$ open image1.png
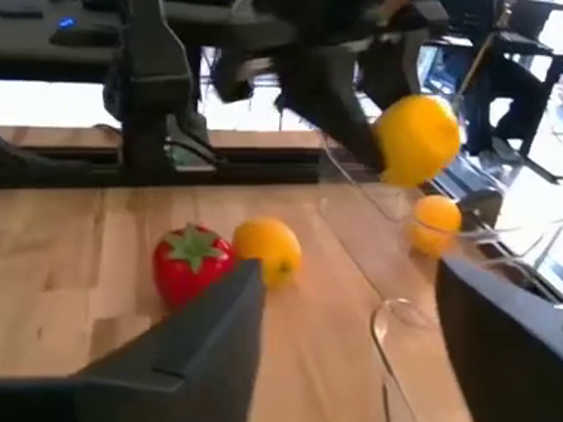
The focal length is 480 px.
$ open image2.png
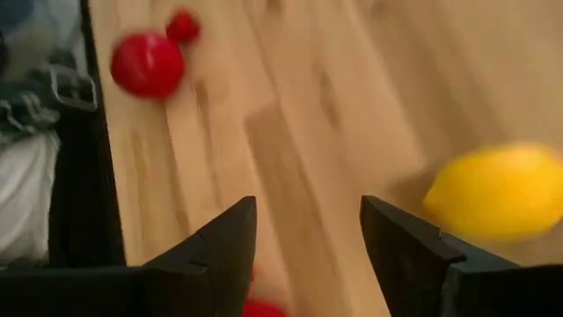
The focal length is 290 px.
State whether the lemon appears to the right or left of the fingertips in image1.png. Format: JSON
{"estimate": "right"}
